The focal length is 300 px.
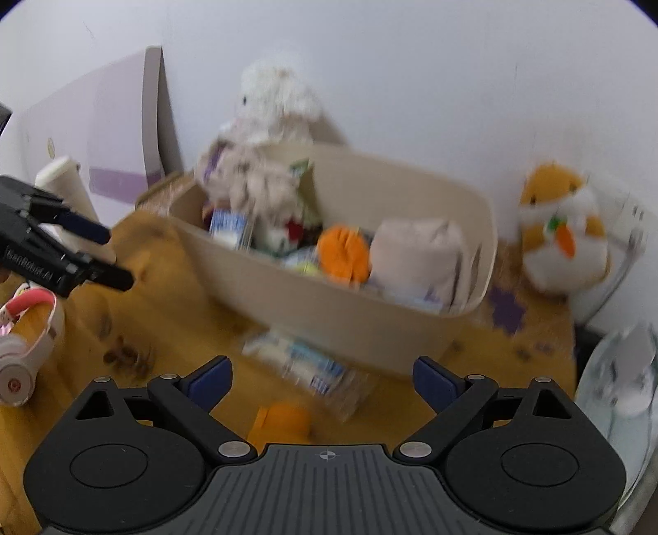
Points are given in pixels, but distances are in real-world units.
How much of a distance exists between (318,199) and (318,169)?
0.141ft

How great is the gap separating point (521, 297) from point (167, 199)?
0.59 metres

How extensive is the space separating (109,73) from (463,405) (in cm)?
85.6

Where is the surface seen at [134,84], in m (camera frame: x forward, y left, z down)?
(0.439, 0.401, -0.424)

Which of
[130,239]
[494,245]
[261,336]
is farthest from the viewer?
[130,239]

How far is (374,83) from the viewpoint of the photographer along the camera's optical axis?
359mm

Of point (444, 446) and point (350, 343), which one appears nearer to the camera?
point (444, 446)

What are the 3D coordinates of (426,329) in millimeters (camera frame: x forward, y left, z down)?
(196, -67, 29)

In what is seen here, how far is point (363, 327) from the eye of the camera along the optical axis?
8.64 inches

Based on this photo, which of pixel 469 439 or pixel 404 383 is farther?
pixel 404 383

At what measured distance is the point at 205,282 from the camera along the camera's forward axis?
302mm

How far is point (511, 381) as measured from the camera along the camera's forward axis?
0.867 feet

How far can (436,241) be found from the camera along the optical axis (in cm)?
23.0

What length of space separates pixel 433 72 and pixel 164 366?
18.80 inches

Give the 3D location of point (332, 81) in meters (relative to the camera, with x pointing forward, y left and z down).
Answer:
(0.381, -0.009, -0.306)

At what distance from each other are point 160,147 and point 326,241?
63.8 centimetres

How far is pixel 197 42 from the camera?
0.40m

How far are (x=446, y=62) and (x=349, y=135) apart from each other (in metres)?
0.19

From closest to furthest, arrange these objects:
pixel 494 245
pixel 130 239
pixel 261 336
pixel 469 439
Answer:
pixel 469 439, pixel 494 245, pixel 261 336, pixel 130 239

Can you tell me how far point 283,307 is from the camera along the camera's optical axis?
9.83 inches

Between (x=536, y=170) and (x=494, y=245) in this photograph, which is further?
(x=536, y=170)

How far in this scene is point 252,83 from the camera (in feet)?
1.13

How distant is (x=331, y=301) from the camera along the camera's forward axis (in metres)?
0.21
